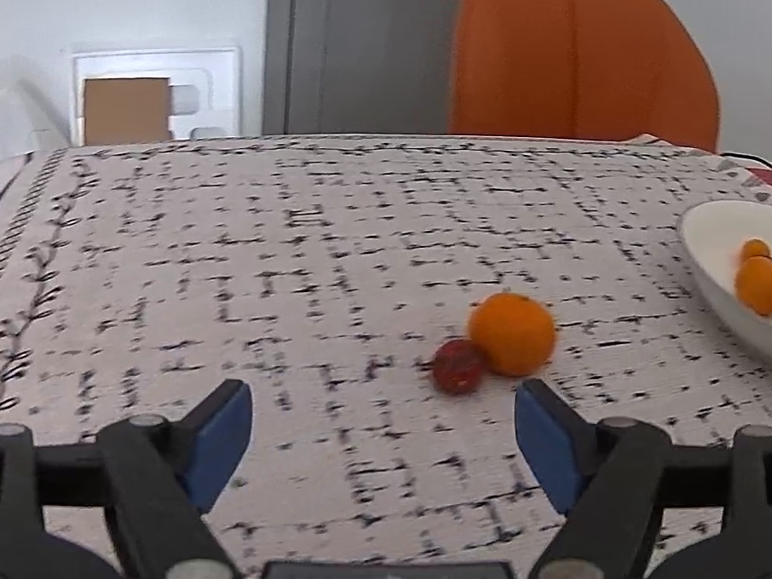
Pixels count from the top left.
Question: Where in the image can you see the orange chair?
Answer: 577,57

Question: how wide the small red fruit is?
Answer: 0.026 m

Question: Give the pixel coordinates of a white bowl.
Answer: 717,243

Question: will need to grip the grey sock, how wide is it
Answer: no grey sock in this image

